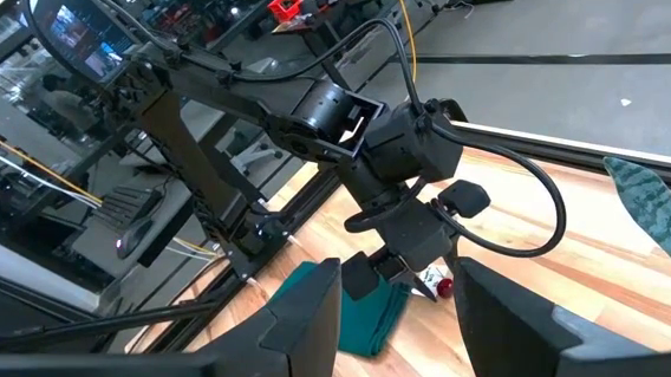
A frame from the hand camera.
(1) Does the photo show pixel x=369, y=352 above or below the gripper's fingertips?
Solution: Below
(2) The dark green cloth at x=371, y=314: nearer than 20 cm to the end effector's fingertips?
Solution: No
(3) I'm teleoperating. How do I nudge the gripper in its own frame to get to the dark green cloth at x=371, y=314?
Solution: Left 0.5 cm; down 25.3 cm; forward 32.4 cm
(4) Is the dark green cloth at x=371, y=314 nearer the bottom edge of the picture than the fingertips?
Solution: Yes
